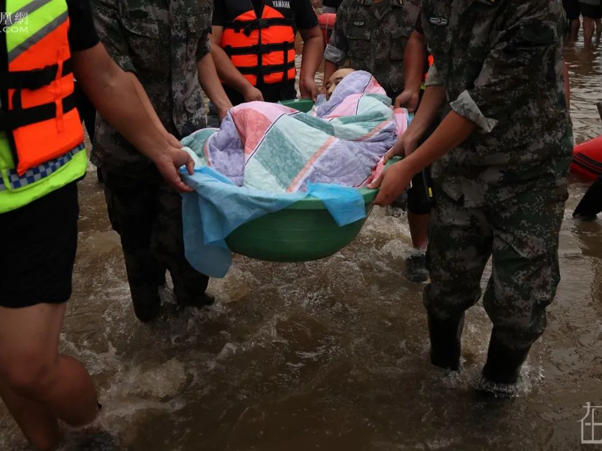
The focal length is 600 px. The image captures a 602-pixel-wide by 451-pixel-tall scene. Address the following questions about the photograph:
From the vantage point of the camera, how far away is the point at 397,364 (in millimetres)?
2996

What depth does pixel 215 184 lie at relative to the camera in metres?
2.29

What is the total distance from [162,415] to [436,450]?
3.92ft

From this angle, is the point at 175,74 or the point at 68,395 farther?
the point at 175,74

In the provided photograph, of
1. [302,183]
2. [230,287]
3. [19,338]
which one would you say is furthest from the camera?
[230,287]

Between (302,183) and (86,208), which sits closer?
(302,183)

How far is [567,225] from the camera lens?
4529mm

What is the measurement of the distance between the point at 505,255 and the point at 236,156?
1241mm

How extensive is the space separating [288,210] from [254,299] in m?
1.44

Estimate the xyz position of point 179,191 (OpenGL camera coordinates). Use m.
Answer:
(-0.50, 0.14, -2.47)

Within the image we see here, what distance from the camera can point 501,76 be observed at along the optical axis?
2.03 meters

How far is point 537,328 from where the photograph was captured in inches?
95.0

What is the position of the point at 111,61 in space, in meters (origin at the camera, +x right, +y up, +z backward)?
(-0.65, 0.57, -2.05)

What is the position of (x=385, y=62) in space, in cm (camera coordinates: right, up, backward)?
(56, 109, -398)

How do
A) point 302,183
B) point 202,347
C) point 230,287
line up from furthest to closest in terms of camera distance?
point 230,287
point 202,347
point 302,183

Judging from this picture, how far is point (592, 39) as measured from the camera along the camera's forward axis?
11972 mm

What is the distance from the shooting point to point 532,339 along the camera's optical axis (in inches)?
96.0

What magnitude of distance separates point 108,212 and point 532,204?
2003 millimetres

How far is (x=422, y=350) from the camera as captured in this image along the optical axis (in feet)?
10.2

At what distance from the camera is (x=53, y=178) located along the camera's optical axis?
1.82 meters

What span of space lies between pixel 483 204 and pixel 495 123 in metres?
0.36

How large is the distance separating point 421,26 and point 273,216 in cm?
132
